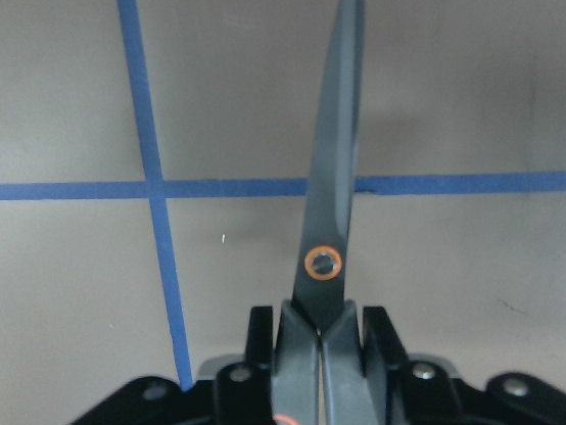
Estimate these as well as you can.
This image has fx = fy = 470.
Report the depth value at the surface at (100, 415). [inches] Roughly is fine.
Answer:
4
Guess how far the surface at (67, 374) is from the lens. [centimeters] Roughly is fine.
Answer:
31
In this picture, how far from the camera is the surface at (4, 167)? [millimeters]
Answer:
270
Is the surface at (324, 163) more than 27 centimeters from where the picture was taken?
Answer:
No.
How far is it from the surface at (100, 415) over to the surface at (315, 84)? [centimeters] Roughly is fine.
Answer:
18
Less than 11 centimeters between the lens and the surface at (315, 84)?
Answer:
No.
